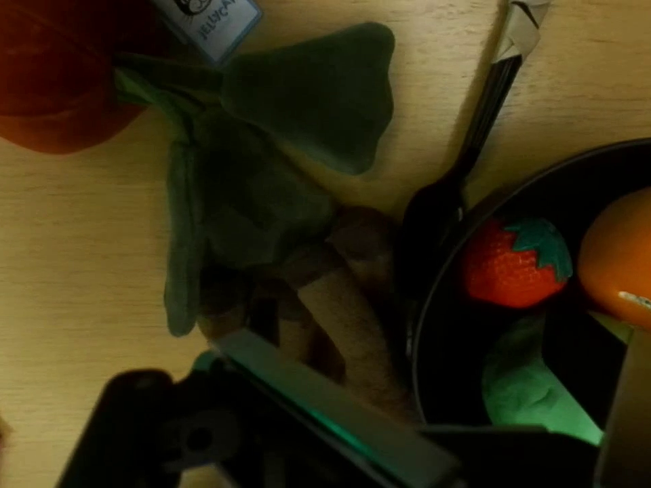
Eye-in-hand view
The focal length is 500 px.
What's the camera's distance to point 420,167?
=> The camera is 0.244 metres from point 420,167.
Okay, point 249,133 versus point 128,242: which one's closer to the camera?
=> That's point 249,133.
I'm wondering how far point 128,242 is from point 420,167.
=> Around 0.154 metres.
